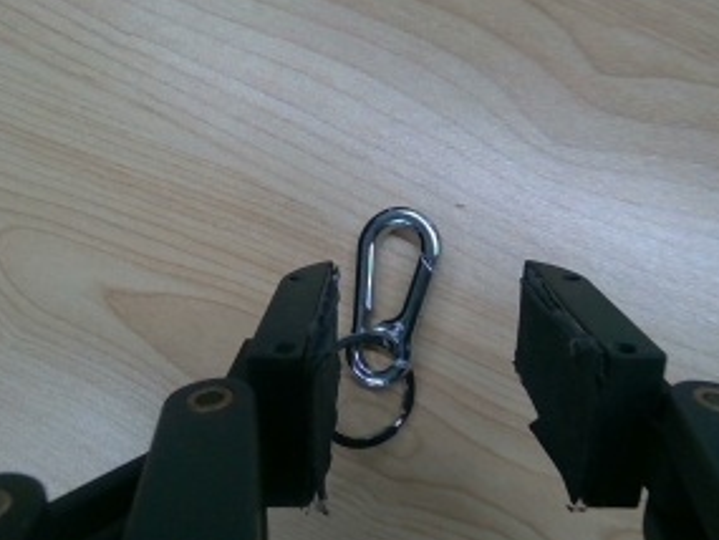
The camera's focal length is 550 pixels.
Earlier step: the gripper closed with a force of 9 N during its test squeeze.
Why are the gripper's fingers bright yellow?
They aren't yellow; they're black.
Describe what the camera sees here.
A shiny metal snap clip with a split ring attached lies on a pale wood-grain surface. Two black gripper fingers reach in from the bottom of the view, one on each side, and they are open.
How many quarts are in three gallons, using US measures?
12 quarts
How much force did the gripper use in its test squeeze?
It used 9 N of force.
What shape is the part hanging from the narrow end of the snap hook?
It is a round ring.
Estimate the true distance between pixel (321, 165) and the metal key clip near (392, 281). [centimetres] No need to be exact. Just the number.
4
